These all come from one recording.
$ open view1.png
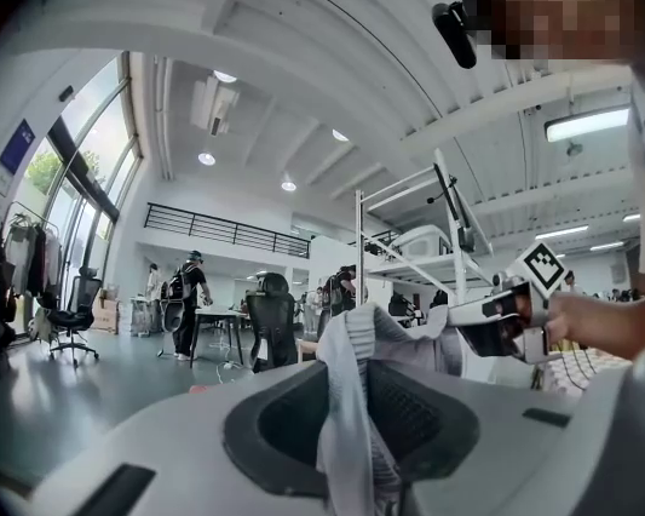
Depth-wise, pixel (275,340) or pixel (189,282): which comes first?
pixel (275,340)

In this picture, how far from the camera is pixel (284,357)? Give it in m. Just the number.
1.32

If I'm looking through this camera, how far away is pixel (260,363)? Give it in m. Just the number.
1.30

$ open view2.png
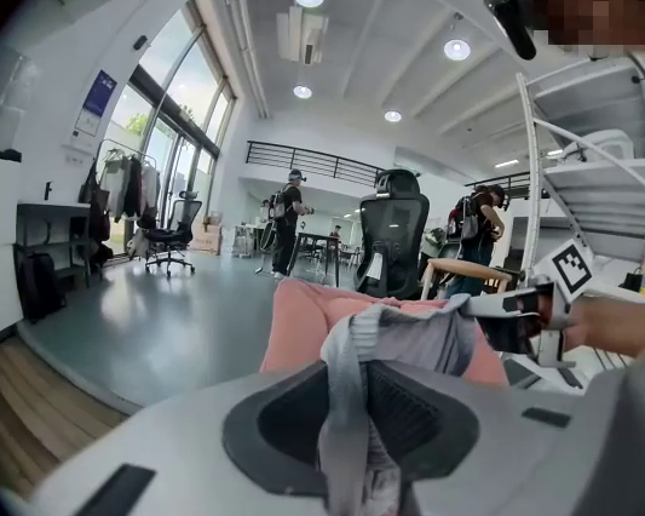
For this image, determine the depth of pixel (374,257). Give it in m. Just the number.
1.13

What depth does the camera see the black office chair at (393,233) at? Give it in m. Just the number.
1.06

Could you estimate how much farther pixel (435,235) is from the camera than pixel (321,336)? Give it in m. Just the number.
2.92

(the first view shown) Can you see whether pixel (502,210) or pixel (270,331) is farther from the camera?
pixel (502,210)

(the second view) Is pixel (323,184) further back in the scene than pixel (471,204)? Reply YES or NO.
YES.

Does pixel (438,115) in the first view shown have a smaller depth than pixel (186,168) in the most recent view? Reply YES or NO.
YES.

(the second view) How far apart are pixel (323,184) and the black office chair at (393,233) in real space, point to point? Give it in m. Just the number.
5.71

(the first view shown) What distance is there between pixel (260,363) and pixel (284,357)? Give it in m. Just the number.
0.20

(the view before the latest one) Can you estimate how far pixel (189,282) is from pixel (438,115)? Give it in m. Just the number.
3.67

